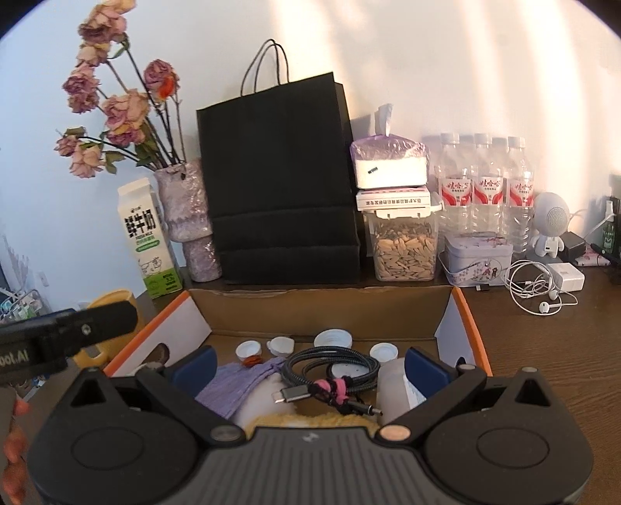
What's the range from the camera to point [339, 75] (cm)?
41.8cm.
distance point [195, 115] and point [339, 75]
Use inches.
12.2in.
